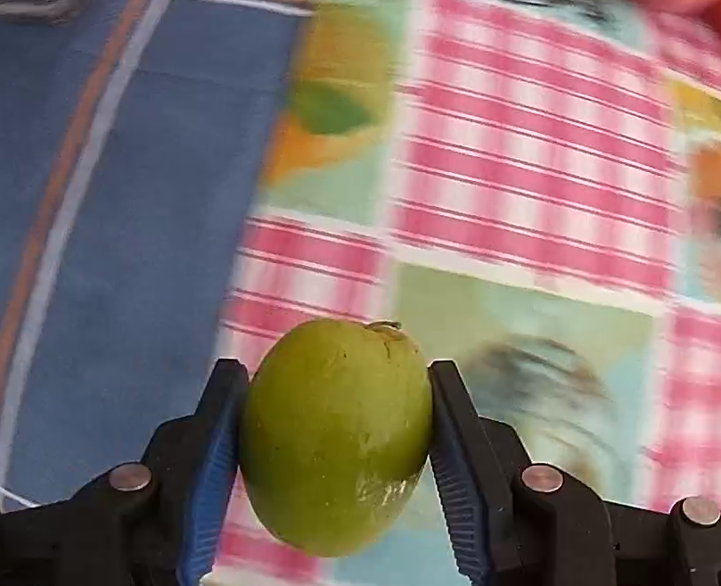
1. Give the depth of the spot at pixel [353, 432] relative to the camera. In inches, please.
3.6 in
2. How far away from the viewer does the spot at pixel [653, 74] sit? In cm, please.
22.9 cm
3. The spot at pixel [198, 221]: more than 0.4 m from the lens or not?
nope
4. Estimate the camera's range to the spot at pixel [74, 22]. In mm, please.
200 mm
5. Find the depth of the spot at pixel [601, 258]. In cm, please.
20.4 cm
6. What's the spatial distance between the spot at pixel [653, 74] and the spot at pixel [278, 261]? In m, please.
0.204 m
